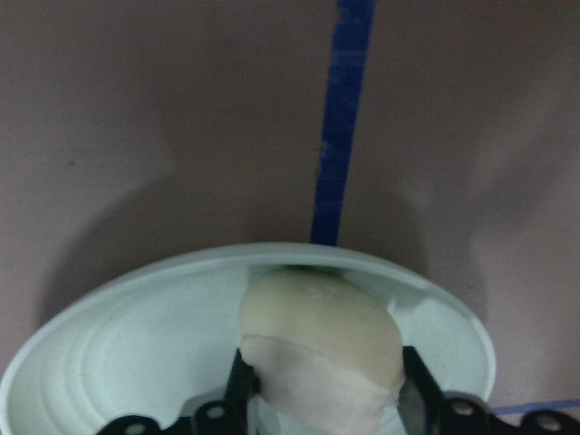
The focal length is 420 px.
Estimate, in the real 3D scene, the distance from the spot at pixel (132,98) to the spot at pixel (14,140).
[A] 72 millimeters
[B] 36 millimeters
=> B
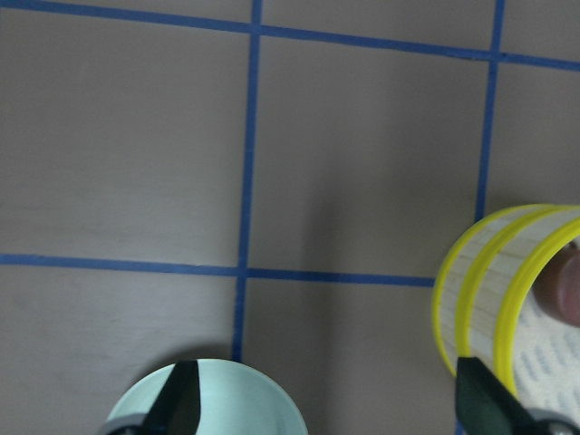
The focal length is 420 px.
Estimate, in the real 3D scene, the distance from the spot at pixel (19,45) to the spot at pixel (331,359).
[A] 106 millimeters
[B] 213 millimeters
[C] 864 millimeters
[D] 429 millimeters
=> D
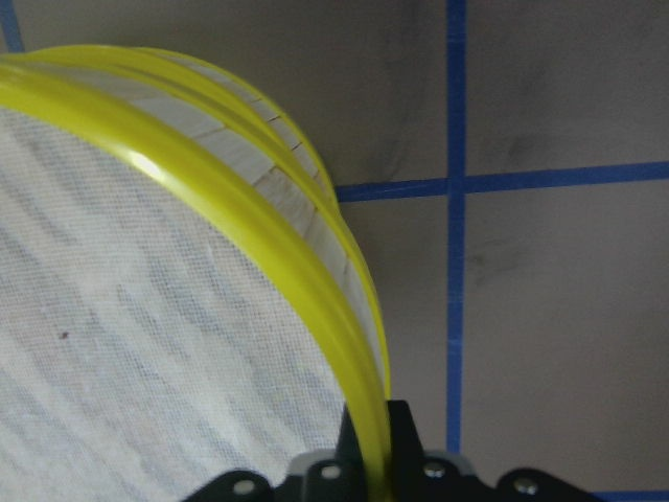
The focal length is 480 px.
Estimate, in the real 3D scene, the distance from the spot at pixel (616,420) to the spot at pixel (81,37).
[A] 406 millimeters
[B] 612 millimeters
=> A
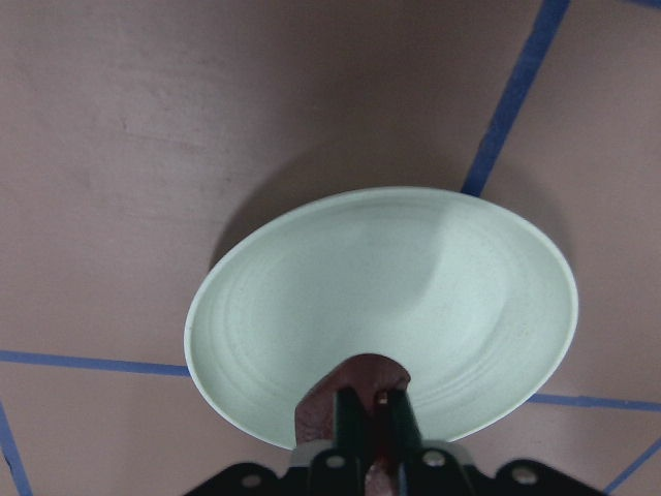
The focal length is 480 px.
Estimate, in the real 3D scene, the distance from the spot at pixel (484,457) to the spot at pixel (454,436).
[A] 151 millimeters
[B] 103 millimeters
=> B
